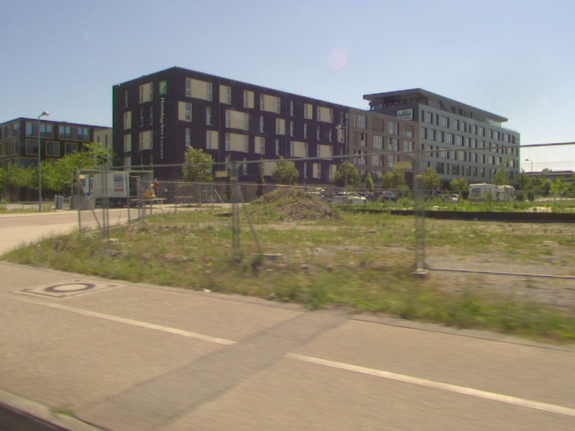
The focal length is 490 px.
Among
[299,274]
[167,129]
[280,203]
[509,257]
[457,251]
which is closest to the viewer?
[299,274]

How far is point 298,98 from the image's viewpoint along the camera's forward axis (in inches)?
2961

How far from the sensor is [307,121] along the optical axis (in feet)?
253

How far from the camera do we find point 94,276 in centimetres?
801

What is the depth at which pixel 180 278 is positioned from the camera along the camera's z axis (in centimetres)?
737

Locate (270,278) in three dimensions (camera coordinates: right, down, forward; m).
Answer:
(-0.26, 0.89, 7.30)

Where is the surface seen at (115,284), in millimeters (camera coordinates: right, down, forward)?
(-2575, 980, 7326)

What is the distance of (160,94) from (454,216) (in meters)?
43.7

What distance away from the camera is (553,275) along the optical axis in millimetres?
7841

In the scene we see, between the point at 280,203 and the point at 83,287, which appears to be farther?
the point at 280,203

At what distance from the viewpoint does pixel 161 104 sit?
61237mm

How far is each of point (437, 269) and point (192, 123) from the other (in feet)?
184

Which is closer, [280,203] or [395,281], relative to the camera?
[395,281]

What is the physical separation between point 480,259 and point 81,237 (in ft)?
30.3

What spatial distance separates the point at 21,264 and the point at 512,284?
8566 millimetres

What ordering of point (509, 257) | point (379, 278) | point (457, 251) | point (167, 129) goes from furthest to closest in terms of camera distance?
point (167, 129)
point (457, 251)
point (509, 257)
point (379, 278)

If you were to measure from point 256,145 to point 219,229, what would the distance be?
52.9m

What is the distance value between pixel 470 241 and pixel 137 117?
5836 centimetres

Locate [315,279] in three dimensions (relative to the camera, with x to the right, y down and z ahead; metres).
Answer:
(0.40, 0.87, 7.03)

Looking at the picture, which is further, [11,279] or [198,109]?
[198,109]

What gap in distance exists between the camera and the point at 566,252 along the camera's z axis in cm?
1270

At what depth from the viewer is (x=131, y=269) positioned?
7.92m

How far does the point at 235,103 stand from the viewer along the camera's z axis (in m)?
65.9
